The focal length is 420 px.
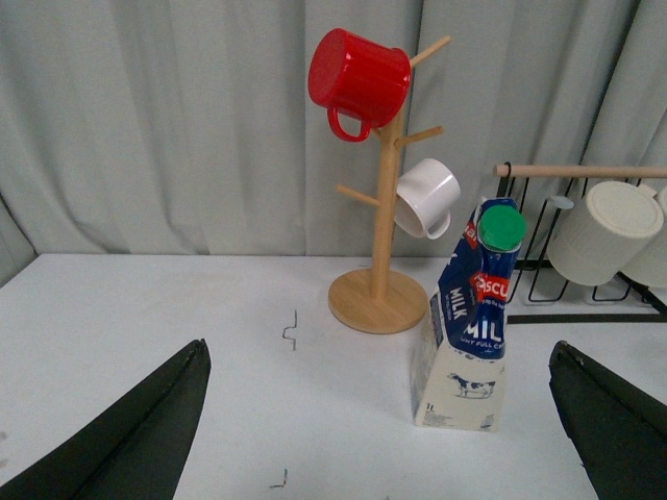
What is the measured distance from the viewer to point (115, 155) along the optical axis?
0.510 m

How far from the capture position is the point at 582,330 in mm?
499

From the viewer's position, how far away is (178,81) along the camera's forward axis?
1.536ft

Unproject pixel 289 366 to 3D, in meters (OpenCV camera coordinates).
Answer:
(-0.047, 0.116, 0.441)

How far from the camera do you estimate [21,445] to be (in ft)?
1.171

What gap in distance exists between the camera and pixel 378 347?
46.8 cm

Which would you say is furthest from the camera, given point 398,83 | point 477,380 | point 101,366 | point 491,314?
point 101,366

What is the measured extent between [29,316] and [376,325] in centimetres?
42.3

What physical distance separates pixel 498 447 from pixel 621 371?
0.620ft

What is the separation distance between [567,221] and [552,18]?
0.225 meters

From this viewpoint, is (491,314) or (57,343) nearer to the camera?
(491,314)

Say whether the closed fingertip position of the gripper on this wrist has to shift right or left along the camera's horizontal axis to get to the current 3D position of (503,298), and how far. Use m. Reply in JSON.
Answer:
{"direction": "right", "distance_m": 0.110}

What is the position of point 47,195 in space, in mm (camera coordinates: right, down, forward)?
(-380, -82, 548)

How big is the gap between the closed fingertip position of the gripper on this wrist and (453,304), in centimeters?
25.3

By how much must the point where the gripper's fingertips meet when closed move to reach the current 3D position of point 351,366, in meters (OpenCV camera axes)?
(0.011, 0.095, 0.341)

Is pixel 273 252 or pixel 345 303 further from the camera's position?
pixel 273 252

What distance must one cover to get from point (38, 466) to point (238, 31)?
0.464 metres

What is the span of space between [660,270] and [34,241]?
821 mm

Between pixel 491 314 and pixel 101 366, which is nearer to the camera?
pixel 491 314

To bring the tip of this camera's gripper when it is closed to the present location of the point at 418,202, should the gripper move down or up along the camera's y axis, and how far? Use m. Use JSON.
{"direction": "up", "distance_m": 0.080}

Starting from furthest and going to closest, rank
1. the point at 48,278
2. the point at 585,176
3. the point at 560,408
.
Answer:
the point at 48,278
the point at 585,176
the point at 560,408

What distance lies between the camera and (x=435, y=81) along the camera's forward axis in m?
0.464

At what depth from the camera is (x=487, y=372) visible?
1.024 feet

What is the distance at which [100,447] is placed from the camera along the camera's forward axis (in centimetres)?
6.6

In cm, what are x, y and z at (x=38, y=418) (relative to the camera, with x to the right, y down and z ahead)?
(-27.3, 15.0, 38.2)

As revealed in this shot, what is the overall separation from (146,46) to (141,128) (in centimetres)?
9.1

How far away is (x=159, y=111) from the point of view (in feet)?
1.616
